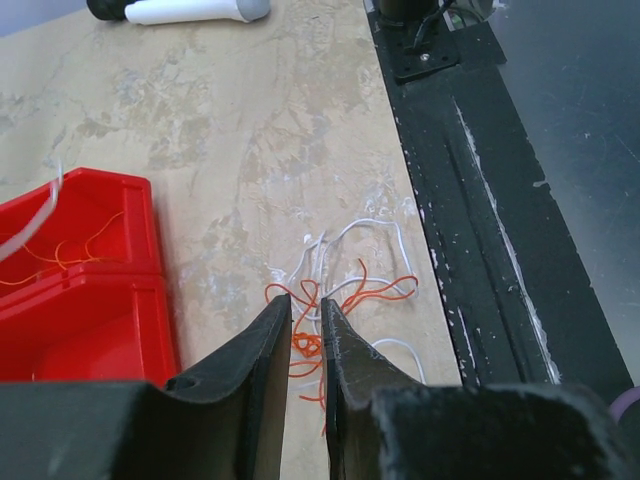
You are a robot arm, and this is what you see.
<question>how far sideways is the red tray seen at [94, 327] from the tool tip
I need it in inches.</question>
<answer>8.9 inches to the left, approximately.</answer>
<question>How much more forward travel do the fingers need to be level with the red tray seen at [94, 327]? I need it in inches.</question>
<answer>4.7 inches along the approach axis.</answer>
